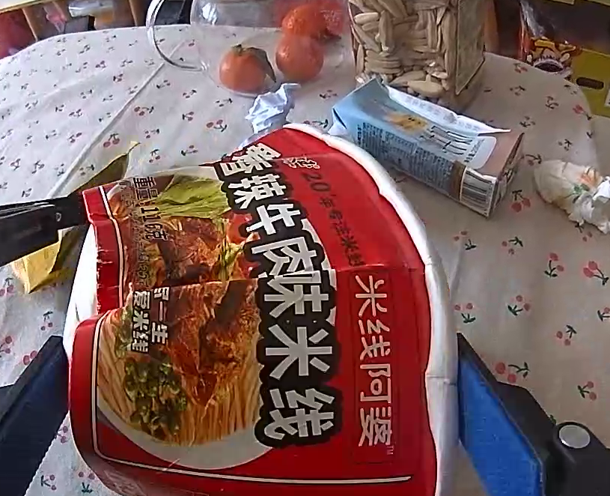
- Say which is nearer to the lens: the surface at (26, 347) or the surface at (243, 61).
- The surface at (26, 347)
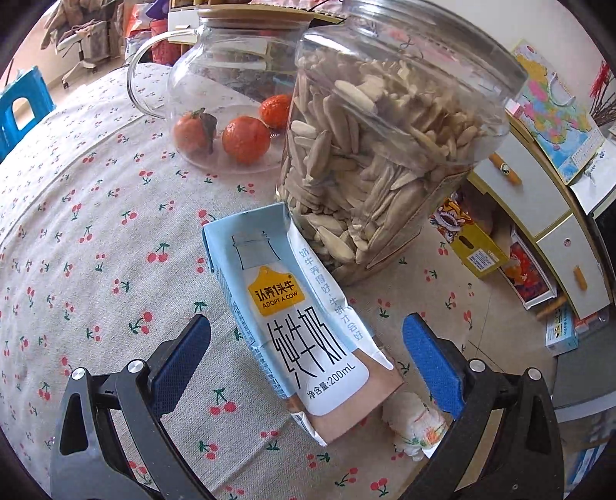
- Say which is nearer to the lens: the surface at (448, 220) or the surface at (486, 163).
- The surface at (486, 163)
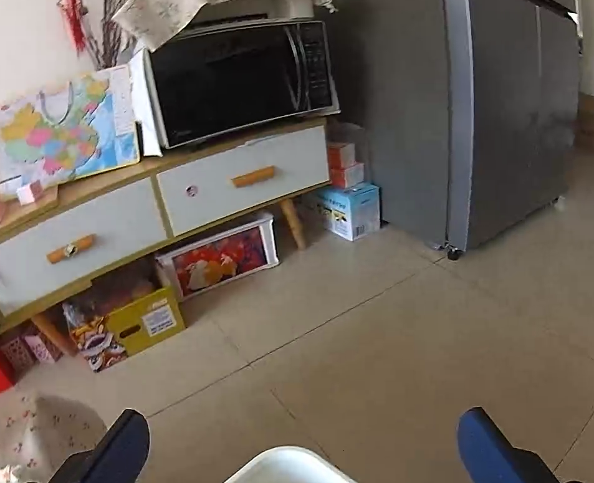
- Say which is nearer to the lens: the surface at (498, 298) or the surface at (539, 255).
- The surface at (498, 298)
